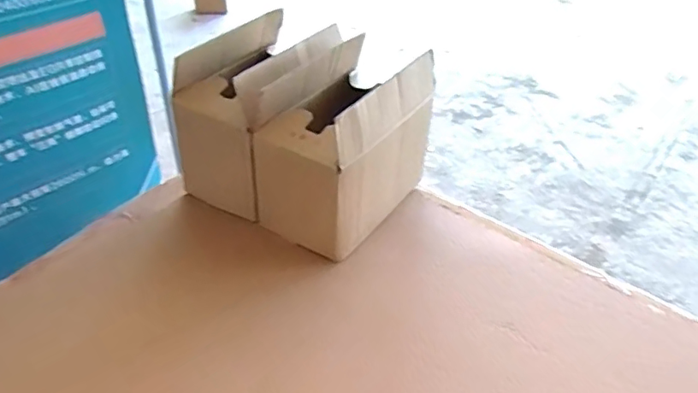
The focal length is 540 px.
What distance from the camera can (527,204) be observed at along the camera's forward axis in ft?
6.64

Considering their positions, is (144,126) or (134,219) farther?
(144,126)

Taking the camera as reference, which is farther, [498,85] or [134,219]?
[498,85]

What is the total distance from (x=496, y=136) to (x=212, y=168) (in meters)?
1.76

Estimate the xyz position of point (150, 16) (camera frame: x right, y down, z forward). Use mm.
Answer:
(-354, -322, 973)

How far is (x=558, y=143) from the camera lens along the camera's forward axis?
7.565 ft

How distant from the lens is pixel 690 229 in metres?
1.94

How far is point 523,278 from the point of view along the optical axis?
71.2 centimetres

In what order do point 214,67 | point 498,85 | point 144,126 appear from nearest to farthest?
point 214,67 → point 144,126 → point 498,85

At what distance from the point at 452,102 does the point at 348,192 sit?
6.165 ft

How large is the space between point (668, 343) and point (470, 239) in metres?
0.26

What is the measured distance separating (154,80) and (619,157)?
1.91 m

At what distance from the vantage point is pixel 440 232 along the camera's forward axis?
0.76 meters

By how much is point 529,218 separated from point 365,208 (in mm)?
1388

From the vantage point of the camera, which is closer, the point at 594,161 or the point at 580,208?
the point at 580,208

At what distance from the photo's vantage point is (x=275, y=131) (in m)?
0.67

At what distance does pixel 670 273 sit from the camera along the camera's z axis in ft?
5.78

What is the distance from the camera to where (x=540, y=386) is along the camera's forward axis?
608 millimetres

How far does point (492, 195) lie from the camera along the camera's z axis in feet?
6.76

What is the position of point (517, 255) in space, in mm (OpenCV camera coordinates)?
(229, 80, 742)

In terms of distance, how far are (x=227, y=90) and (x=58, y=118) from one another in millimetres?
377

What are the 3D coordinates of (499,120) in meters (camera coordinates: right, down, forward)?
(0.661, -0.331, 2.384)

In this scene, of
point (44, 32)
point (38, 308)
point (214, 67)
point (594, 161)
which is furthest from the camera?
point (594, 161)
